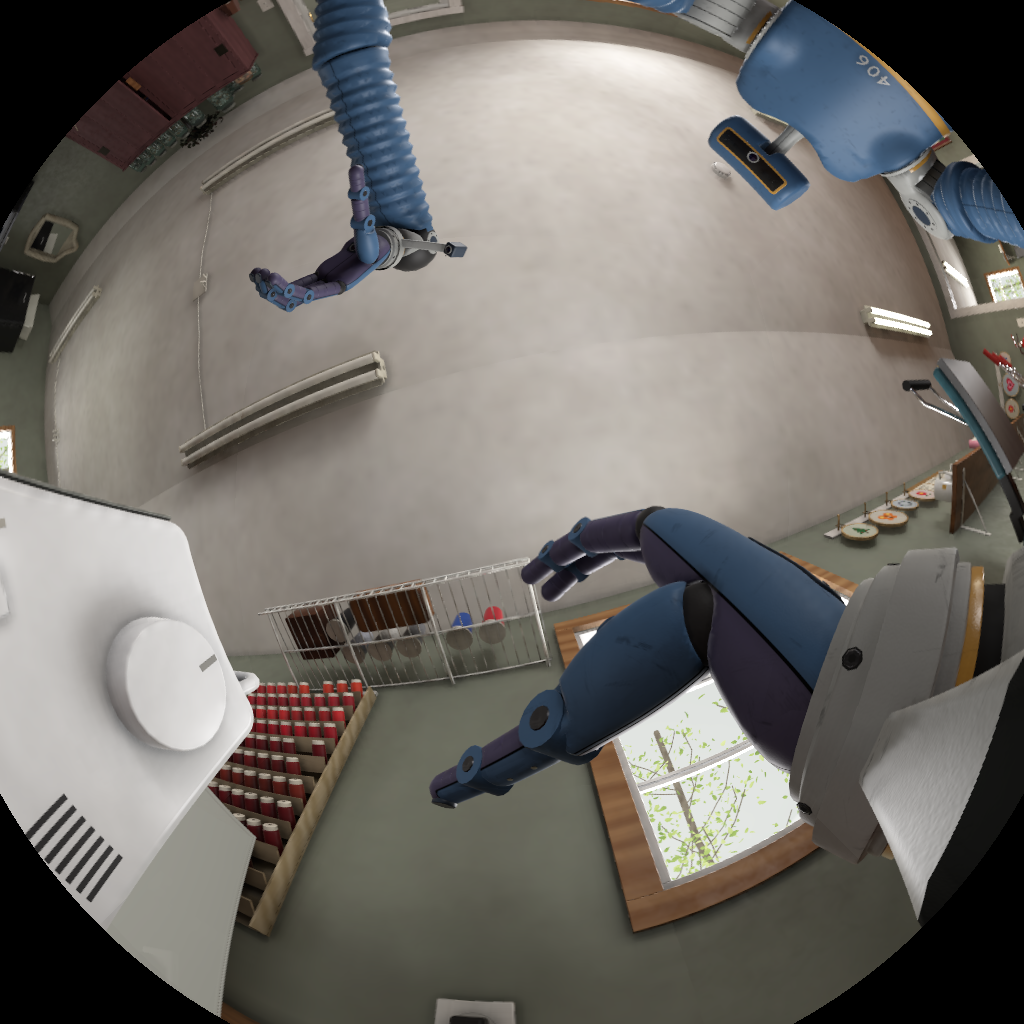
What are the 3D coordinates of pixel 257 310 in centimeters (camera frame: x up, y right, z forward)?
(89.1, -112.5, 108.9)

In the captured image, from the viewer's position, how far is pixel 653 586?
102.6 cm

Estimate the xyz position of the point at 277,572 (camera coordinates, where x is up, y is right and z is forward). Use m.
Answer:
(-0.229, -0.888, 1.116)

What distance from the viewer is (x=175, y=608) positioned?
5.71 inches

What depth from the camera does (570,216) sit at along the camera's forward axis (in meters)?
1.061

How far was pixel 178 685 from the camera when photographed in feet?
0.366

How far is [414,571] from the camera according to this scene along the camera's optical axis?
109.0cm

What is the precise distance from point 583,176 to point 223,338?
69.94 inches

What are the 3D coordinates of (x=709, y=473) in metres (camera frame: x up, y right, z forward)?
(0.133, 0.681, 1.079)

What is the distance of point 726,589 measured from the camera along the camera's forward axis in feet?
0.229

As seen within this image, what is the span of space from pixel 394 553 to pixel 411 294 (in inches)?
37.57

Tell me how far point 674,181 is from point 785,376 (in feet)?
3.495

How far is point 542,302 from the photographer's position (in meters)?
1.132

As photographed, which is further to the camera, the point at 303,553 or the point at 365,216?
the point at 303,553

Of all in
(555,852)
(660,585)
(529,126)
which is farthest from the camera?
(529,126)

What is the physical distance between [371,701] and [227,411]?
1.367 meters

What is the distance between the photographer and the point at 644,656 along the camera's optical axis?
0.248ft

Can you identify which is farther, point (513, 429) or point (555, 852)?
point (513, 429)

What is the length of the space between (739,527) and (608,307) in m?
0.931

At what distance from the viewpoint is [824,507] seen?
103.3cm

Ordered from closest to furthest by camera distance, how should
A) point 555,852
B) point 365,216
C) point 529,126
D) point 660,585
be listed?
point 660,585 → point 365,216 → point 555,852 → point 529,126

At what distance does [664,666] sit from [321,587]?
1269 millimetres

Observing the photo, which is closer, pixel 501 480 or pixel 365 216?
pixel 365 216
